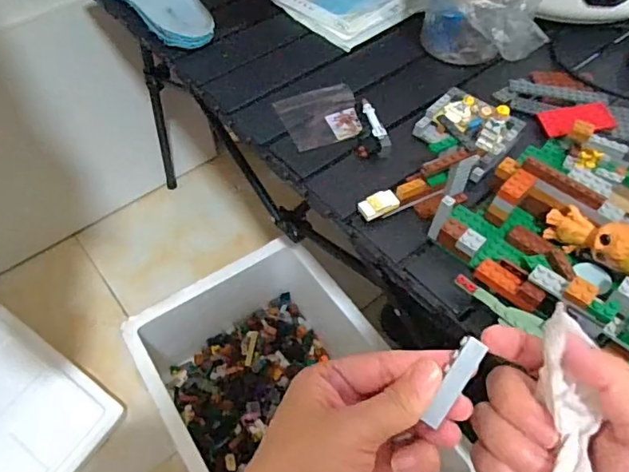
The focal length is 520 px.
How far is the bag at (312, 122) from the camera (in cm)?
53.8
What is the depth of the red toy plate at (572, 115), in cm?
50.8
